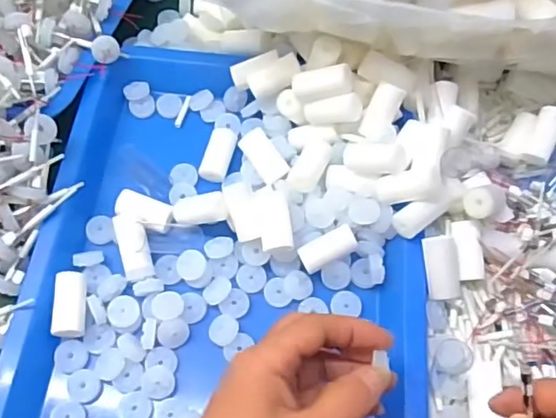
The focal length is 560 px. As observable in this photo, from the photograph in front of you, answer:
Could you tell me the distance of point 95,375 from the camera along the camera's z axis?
357 mm

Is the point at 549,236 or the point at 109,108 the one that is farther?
the point at 109,108

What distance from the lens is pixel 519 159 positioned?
0.43 m

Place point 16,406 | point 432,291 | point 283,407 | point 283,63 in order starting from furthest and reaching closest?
point 283,63 > point 432,291 > point 16,406 > point 283,407

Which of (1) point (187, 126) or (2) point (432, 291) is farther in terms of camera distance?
(1) point (187, 126)

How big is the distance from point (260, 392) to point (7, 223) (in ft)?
0.74

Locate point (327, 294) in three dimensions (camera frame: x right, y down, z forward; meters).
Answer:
(0.034, 0.061, 0.392)

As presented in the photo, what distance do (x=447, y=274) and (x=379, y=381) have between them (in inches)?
4.75

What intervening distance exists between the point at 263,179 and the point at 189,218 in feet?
0.20

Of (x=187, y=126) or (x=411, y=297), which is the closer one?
(x=411, y=297)

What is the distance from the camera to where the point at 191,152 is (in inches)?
17.70

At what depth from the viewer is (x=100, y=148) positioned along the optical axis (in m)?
0.44

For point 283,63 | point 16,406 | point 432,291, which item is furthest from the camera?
point 283,63

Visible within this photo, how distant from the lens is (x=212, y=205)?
0.39 metres

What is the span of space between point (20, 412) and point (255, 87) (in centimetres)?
27.1

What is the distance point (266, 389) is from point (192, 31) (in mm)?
326

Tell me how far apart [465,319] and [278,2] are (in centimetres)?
24.4

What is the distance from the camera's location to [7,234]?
0.37 metres

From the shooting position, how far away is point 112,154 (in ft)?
1.44

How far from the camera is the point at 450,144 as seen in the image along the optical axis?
15.34 inches

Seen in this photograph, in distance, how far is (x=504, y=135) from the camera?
439mm

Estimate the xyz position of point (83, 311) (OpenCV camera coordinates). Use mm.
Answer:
(-128, 68, 362)

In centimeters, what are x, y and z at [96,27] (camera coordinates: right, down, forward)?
(-14.7, -14.6, 45.3)
